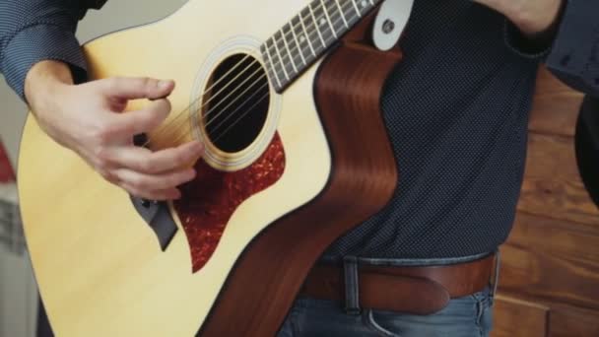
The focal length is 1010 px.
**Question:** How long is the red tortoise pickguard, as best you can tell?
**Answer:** 153 mm

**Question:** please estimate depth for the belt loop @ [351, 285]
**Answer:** 1158 mm

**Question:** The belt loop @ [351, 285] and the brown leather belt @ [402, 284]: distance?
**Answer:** 59 mm

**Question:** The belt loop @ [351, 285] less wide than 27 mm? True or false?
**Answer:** true

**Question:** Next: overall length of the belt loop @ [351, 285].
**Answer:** 66 mm

